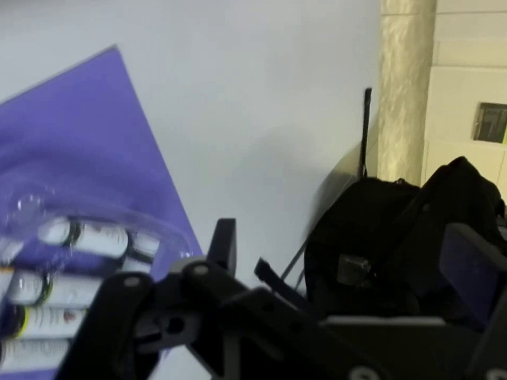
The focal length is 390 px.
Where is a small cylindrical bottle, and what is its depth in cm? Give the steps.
Location: (31, 322)
Endpoints: (42, 338), (44, 307)
Size in the image = sqrt((44 - 42)**2 + (338 - 307)**2) = 31 px
Physical size ~ 2.5 cm
Distance from the camera = focal length * physical size / size in the image = 390 * 2.5 / 31 = 31.5 cm
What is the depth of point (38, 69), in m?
0.284
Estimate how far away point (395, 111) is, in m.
3.958
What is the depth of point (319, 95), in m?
0.682
